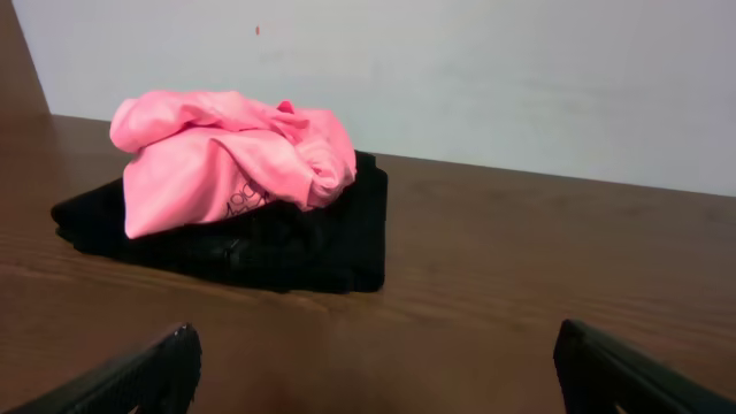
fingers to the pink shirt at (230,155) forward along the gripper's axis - 20 cm
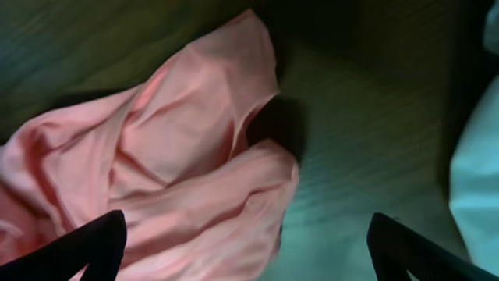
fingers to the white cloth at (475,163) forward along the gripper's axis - 5 cm
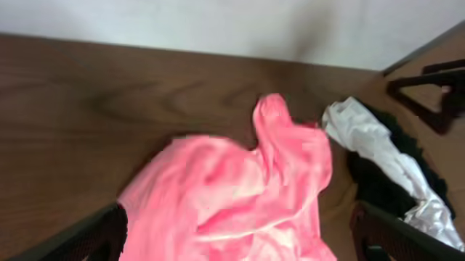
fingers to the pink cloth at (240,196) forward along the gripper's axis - 20 cm
